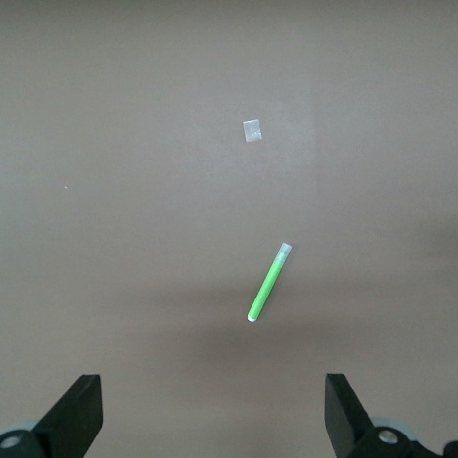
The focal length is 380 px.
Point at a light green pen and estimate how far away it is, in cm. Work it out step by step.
Position in the image: (275, 269)
Edges: (250, 320), (287, 245)
Size in the image = sqrt((287 - 250)**2 + (320 - 245)**2) = 84 px
Actual size ~ 12.8 cm
Depth = focal length * actual size / size in the image = 380 * 12.8 / 84 = 57.9 cm
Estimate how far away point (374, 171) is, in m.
0.555
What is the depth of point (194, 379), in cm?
60.8
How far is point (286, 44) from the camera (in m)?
0.542
